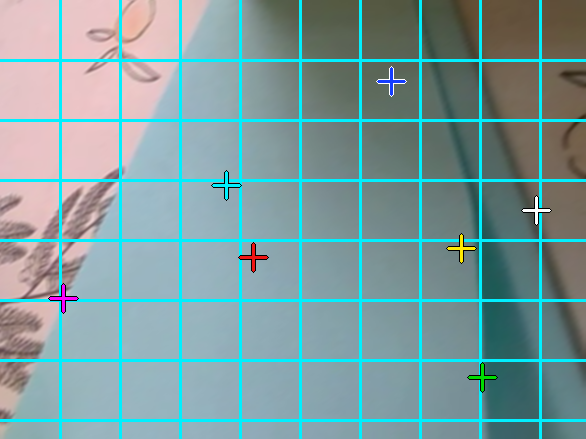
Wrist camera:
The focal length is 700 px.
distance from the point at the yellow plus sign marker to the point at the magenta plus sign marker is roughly 6.0 centimeters
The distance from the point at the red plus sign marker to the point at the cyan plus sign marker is 1.1 centimeters.
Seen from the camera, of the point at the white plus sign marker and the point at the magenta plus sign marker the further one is the point at the magenta plus sign marker.
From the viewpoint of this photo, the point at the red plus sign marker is 8.1 centimeters away.
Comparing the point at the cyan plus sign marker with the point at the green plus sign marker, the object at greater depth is the point at the cyan plus sign marker.
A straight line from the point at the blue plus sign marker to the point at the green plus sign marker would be 3.2 centimeters long.
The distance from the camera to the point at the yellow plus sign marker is 6.6 centimeters.
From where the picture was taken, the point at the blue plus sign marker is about 7.5 centimeters away.
